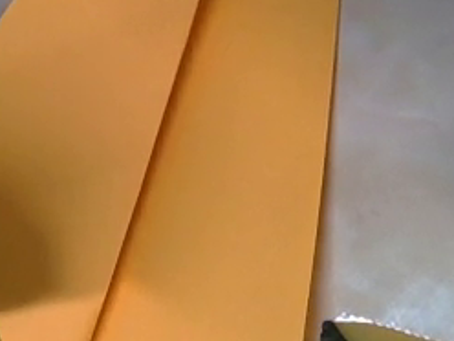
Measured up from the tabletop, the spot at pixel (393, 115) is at 0.000m.
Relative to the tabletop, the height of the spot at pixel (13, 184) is 0.025m.
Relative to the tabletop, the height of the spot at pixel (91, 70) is 0.015m.
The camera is 0.107m above the tabletop.
